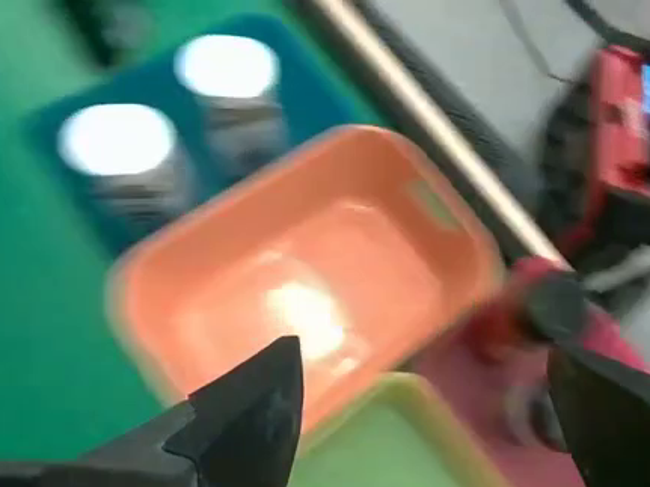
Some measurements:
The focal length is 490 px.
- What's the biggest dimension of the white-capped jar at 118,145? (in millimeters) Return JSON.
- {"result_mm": 76}
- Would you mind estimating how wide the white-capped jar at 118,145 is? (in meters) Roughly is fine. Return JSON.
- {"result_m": 0.05}
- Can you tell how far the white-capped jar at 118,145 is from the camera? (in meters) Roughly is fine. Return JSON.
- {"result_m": 0.26}
